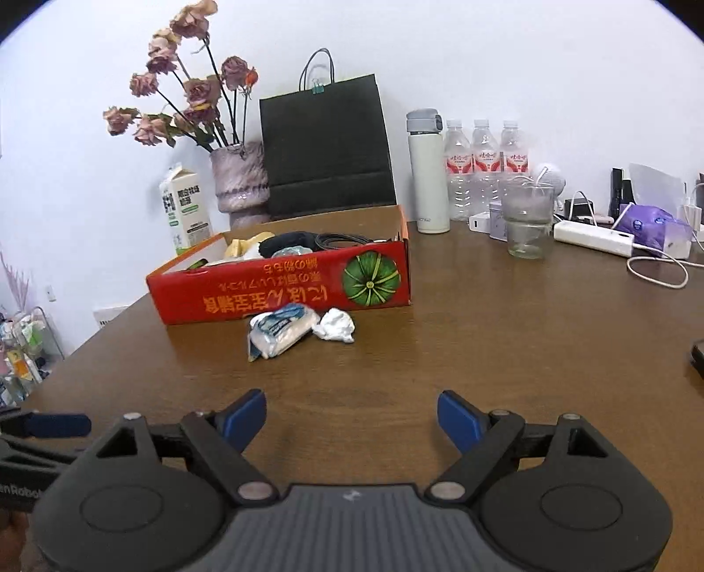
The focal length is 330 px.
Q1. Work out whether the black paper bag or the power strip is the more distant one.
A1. black paper bag

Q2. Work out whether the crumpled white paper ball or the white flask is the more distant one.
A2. white flask

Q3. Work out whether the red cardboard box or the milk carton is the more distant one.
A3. milk carton

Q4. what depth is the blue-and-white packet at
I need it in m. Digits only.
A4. 0.297

